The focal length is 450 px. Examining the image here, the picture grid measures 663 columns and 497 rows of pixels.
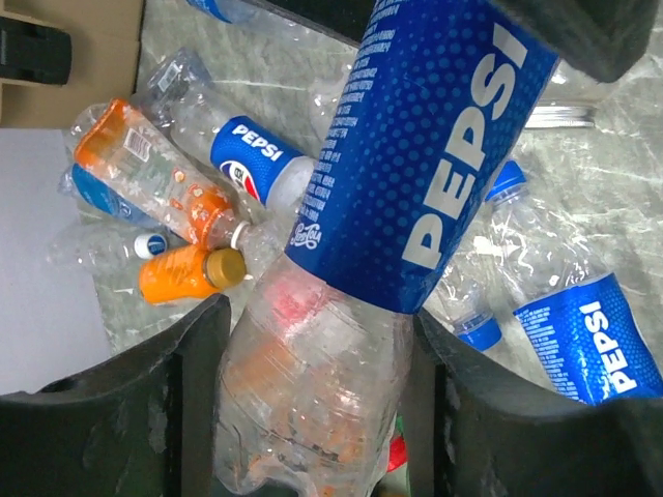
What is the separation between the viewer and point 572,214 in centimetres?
30.1

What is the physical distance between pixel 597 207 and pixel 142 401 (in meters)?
0.305

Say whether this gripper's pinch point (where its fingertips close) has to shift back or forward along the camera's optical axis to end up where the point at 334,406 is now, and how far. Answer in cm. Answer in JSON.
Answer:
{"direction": "back", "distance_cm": 4.0}

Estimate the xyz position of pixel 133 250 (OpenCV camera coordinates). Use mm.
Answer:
(-242, 2, 547)

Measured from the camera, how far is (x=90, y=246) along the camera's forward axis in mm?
574

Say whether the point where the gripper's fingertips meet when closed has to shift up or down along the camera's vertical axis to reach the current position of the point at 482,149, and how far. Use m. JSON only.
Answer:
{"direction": "up", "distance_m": 0.041}

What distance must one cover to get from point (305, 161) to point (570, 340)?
239mm

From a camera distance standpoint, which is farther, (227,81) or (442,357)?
(227,81)

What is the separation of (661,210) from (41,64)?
520 millimetres

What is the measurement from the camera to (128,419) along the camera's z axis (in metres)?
0.071

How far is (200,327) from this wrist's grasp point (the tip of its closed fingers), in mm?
48

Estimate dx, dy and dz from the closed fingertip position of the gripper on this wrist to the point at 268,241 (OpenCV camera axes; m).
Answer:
(-0.049, -0.024, 0.242)

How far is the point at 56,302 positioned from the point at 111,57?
0.352 meters

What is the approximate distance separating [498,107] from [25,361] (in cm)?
68.9

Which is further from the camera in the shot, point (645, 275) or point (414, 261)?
point (645, 275)

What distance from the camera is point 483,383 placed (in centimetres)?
7.7

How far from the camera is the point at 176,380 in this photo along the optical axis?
0.091 m

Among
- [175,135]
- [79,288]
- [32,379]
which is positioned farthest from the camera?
[79,288]

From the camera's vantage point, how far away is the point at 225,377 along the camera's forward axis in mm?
116

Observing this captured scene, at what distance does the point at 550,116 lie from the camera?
252 millimetres

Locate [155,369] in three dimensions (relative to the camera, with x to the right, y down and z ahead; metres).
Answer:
(-0.033, 0.023, 0.084)

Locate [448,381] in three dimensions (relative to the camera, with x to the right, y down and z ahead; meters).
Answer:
(0.021, 0.024, 0.079)

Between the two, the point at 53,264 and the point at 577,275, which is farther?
the point at 53,264

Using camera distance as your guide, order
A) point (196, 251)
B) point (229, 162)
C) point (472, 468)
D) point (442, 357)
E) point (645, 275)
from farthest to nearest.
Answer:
point (196, 251) > point (229, 162) > point (645, 275) > point (442, 357) > point (472, 468)

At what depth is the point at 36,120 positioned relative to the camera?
44.9 cm

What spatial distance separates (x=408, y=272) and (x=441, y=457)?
4.1cm

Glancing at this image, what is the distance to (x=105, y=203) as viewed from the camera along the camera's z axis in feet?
1.783
